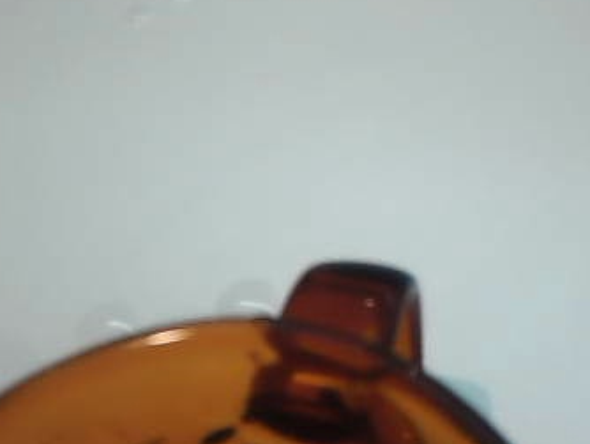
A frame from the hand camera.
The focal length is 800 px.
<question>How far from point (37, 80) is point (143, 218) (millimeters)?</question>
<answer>approximately 57 mm</answer>
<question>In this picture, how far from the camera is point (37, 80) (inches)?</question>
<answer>approximately 7.8 in</answer>
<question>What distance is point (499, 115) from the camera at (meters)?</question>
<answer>approximately 0.164 m</answer>
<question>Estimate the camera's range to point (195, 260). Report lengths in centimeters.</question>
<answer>approximately 15.5 cm</answer>
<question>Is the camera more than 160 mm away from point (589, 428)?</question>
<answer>no</answer>
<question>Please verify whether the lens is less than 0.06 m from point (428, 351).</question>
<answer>no</answer>
